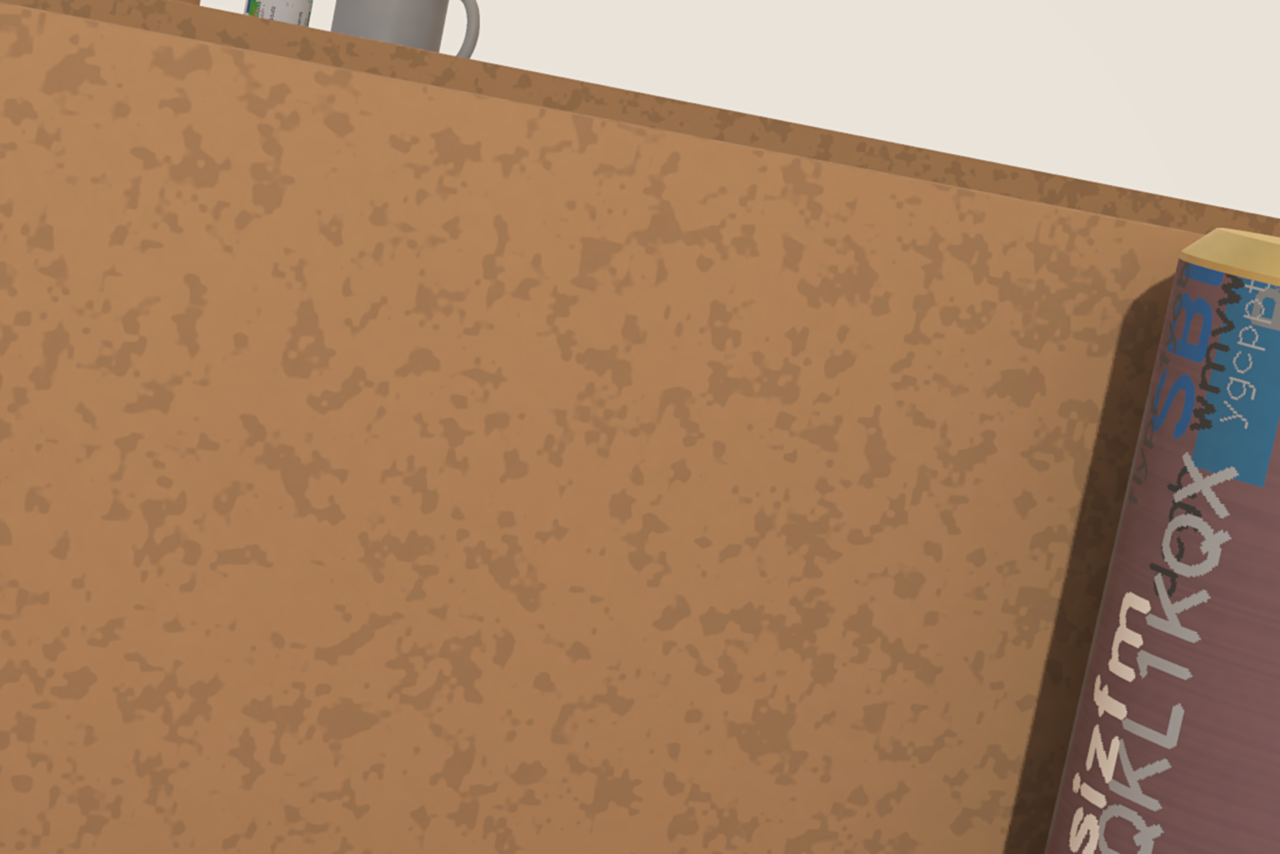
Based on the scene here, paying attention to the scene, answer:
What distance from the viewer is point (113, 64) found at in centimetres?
36.8

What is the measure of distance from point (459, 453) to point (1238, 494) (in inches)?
4.01

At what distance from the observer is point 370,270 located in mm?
383

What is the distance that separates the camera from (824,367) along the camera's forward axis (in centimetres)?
40.6

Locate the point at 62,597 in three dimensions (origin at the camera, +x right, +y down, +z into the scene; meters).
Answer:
(-0.075, 0.022, 0.379)

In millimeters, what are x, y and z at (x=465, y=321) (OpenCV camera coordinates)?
(-23, -14, 389)

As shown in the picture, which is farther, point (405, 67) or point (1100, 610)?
point (405, 67)

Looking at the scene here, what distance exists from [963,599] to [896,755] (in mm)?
24

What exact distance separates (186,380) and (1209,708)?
0.14 metres

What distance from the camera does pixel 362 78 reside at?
378 millimetres

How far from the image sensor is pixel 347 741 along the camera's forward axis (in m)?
0.39

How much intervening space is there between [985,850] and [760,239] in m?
0.10

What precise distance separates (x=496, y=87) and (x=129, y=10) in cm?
8.1

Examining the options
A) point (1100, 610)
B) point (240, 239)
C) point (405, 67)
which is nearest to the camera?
point (240, 239)

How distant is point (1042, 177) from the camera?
68.6cm

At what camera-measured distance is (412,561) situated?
393 mm

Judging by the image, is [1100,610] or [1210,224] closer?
[1100,610]

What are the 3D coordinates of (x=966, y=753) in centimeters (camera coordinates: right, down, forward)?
(4.7, 4.7, 42.4)

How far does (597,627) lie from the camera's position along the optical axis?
1.320ft

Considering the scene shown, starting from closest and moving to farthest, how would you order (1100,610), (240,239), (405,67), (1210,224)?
(240,239) → (1100,610) → (405,67) → (1210,224)

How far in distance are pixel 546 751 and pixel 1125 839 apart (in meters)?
0.08

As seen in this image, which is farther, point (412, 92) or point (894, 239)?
point (894, 239)

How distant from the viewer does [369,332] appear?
38.5 centimetres
